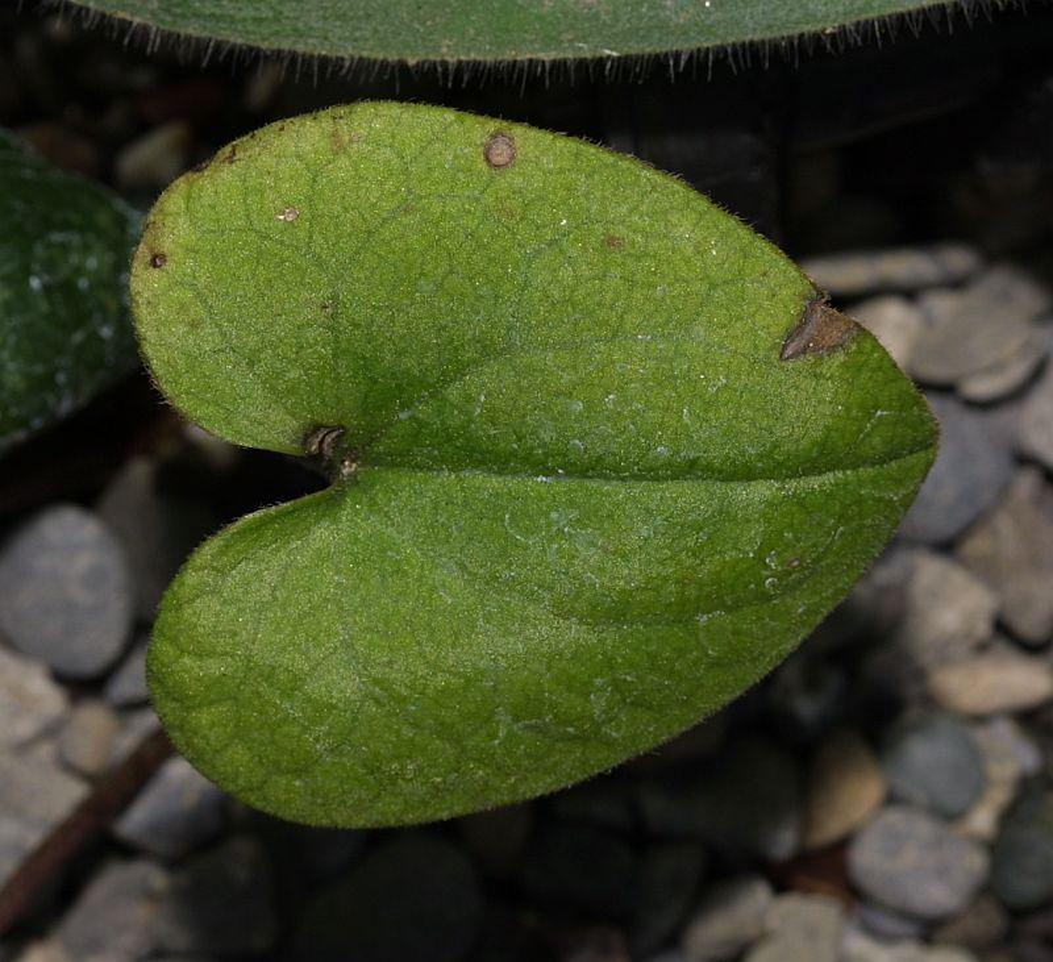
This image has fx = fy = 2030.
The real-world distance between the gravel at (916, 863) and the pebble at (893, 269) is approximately 54 millimeters.
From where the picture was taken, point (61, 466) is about 183 millimeters away.
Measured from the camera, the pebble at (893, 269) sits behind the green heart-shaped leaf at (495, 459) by 63 millimeters.
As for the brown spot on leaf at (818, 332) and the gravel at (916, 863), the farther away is the gravel.
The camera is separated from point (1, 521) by 185 millimeters.
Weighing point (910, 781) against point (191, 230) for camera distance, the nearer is point (191, 230).
